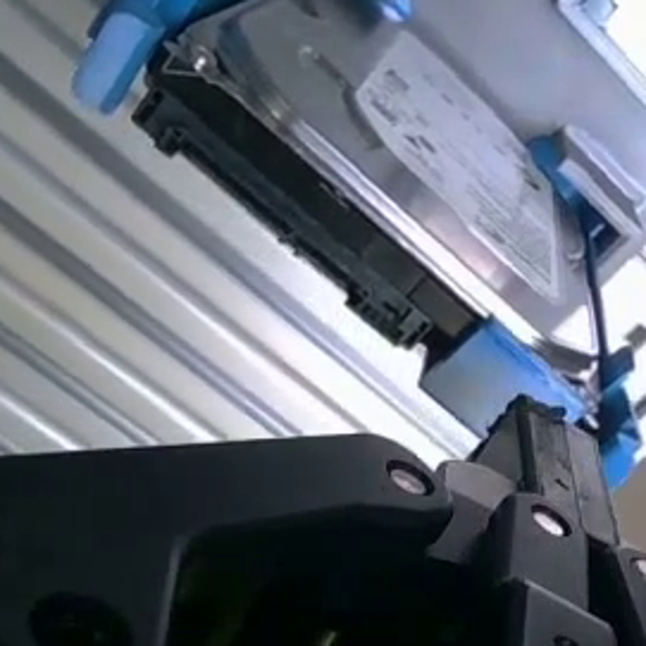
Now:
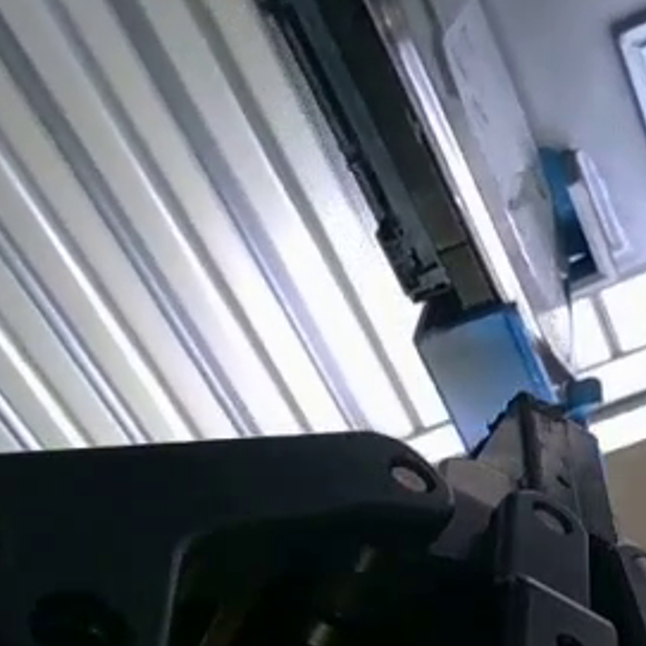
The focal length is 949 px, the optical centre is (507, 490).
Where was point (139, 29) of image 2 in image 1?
[145, 190]
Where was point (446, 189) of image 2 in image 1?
[387, 237]
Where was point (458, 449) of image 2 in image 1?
hidden
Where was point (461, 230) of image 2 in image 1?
[416, 267]
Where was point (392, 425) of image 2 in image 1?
hidden
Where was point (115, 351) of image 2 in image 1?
hidden
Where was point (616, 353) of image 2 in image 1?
out of view
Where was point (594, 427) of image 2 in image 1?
out of view
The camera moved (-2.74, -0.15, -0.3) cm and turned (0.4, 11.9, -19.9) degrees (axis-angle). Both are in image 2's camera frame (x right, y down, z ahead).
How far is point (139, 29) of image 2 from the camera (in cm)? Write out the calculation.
Match in image 1: (145, 190)
Lens distortion: small
Without the rotation = (145, 190) rotated by (-0.4, -11.9, 19.9) degrees = (43, 18)
Disparity in x = 43 - 139 = -96 px
Pixels from centre = 43 - 507 = -464 px
Depth = (focal length * move right - pixels from centre * move ahead) / disparity = (949 * (-2.74) - (-464) * (-0.3)) / (-96) = (-2600.26 - 139.2) / (-96) = -2739.46 / (-96) = 28.5 cm
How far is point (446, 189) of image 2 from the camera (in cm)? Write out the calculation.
Match in image 1: (387, 237)
Lens distortion: small
Without the rotation = (387, 237) rotated by (-0.4, -11.9, 19.9) degrees = (281, 173)
Disparity in x = 281 - 446 = -165 px
Pixels from centre = 281 - 507 = -226 px
Depth = (focal length * move right - pixels from centre * move ahead) / disparity = (949 * (-2.74) - (-226) * (-0.3)) / (-165) = (-2600.26 - 67.8) / (-165) = -2668.06 / (-165) = 16.2 cm
